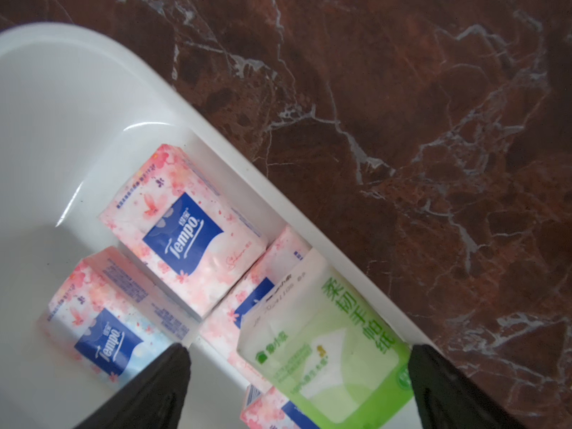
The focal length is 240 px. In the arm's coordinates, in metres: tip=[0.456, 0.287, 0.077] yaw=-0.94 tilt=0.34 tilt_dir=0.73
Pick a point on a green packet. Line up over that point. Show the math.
Green packet: at (317, 341)
Going straight down, the gripper lands at: (300, 344)
Error right in the image ≈ 0.007 m
Error up in the image ≈ 0.001 m
Image right, in the arm's axes = (cos(yaw), sin(yaw)) = (cos(-0.94), sin(-0.94)) = (0.590, -0.808)
Image up, in the arm's axes = (-sin(yaw), cos(yaw)) = (0.808, 0.590)
Move = error right × image right + error up × image up = 0.007 × (0.590, -0.808) + 0.001 × (0.808, 0.590) = (0.005, -0.005) m
Goal = tip + move = (0.456, 0.287) + (0.005, -0.005) = (0.461, 0.282) m
Length of the move = √(0.005² + (-0.005)²) = 0.007 m
Already lined up (within 0.02 m)? 0.007 < 0.02, so yes
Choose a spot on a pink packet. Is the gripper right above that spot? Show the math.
Pink packet: at (169, 215)
Going straight down, the gripper lands at: (300, 344)
Error right in the image ≈ -0.069 m
Error up in the image ≈ 0.047 m
Image right, in the arm's axes = (cos(yaw), sin(yaw)) = (cos(-0.94), sin(-0.94)) = (0.590, -0.808)
Image up, in the arm's axes = (-sin(yaw), cos(yaw)) = (0.808, 0.590)
Move = error right × image right + error up × image up = -0.069 × (0.590, -0.808) + 0.047 × (0.808, 0.590) = (-0.003, 0.083) m
Goal = tip + move = (0.456, 0.287) + (-0.003, 0.083) = (0.453, 0.370) m
Length of the move = √((-0.003)² + 0.083²) = 0.083 m
Lined up (within 0.02 m)? 0.083 ≥ 0.02, so no
